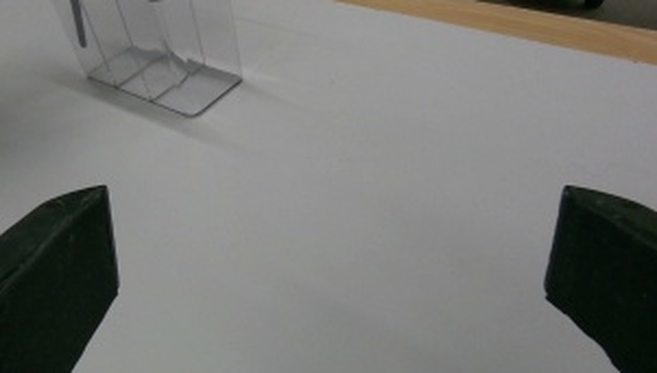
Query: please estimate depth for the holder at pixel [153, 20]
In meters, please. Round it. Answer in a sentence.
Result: The holder at pixel [153, 20] appears at a camera distance of 0.27 meters.
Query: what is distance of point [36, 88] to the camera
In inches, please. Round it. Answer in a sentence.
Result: Measured from the camera, point [36, 88] is 14 inches away.
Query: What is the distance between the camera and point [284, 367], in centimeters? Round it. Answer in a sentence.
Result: The estimated depth of point [284, 367] from the camera is 20 centimeters.
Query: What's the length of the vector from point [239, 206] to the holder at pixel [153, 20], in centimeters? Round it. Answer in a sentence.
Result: The vector from point [239, 206] to the holder at pixel [153, 20] has a length of 12 centimeters.
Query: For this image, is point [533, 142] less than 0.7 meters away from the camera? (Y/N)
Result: Y
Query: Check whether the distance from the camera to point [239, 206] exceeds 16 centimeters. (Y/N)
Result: Y
